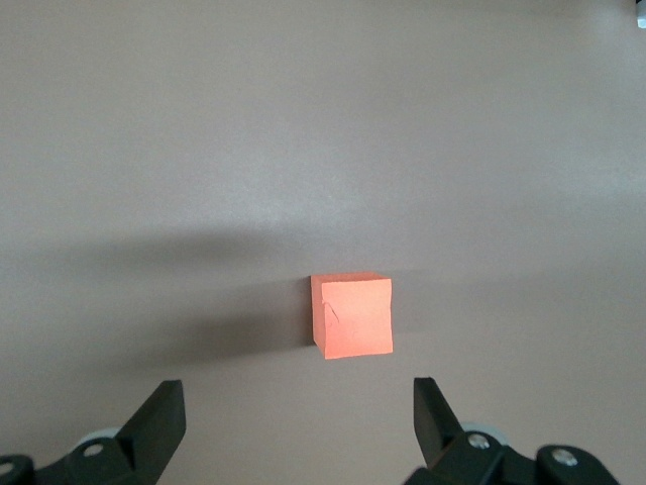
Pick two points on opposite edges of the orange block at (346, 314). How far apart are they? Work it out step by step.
Real size ≈ 6.4 cm
Endpoints: (313, 316), (390, 313)
Size in the image = sqrt((390 - 313)^2 + (316 - 313)^2) = 77 px
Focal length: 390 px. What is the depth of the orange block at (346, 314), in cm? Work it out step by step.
Depth = focal length * real size / size in the image = 390 * 6.4 / 77 = 32.4 cm
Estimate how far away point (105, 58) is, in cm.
32.1
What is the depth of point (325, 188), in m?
0.359
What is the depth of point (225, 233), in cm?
34.4
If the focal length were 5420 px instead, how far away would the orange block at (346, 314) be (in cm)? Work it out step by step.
Depth = focal length * real size / size in the image = 5420 * 6.4 / 77 = 450.5 cm
